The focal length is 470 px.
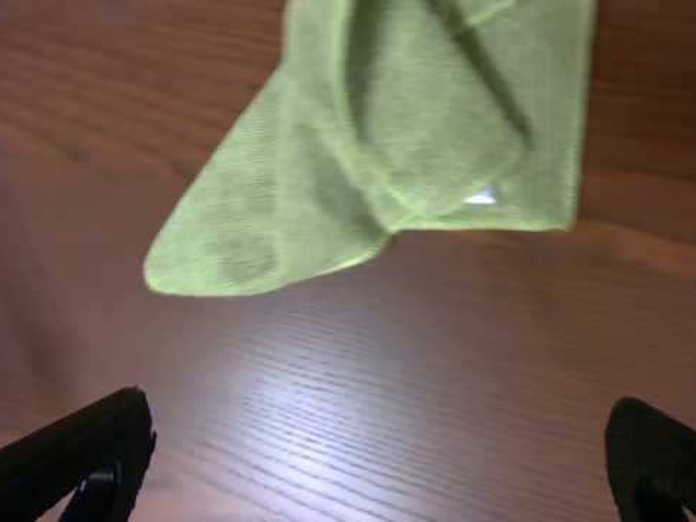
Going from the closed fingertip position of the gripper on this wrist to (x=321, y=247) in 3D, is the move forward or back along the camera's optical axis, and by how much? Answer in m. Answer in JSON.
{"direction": "forward", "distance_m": 0.146}

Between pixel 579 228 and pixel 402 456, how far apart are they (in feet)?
0.490

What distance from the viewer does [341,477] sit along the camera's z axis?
0.857 feet

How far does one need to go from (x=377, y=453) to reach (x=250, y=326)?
0.329ft

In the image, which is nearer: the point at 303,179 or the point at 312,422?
the point at 303,179

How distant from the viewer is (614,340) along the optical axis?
0.720 feet

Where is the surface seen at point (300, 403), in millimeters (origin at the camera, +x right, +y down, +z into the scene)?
(-26, 81, 267)

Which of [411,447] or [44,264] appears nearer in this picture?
[411,447]

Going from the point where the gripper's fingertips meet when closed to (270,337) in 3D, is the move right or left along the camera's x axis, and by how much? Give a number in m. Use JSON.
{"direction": "left", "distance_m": 0.049}

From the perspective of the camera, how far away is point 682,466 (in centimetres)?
7.0

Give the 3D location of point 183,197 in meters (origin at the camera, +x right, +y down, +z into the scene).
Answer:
(-0.092, -0.036, 0.271)

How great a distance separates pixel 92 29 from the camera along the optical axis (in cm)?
30.4

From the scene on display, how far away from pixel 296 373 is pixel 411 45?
18.1cm

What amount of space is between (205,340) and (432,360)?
0.135m

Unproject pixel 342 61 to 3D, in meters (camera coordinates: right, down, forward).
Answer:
(-0.002, -0.092, 0.217)

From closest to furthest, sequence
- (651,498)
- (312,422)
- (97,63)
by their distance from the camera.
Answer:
(651,498) < (312,422) < (97,63)

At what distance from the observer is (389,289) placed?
25.1 centimetres

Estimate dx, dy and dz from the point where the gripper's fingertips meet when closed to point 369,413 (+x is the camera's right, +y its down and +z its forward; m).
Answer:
(0.006, 0.049, 0.161)

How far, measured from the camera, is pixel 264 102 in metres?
0.255

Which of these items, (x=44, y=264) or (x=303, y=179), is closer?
(x=303, y=179)

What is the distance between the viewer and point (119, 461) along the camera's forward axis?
0.087m

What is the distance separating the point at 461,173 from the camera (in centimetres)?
21.7

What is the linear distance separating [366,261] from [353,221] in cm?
2.6

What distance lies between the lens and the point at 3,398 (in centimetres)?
33.2

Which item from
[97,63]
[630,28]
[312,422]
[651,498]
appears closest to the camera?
[651,498]

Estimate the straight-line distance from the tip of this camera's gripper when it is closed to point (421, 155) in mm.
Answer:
157

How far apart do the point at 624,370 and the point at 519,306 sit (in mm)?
57
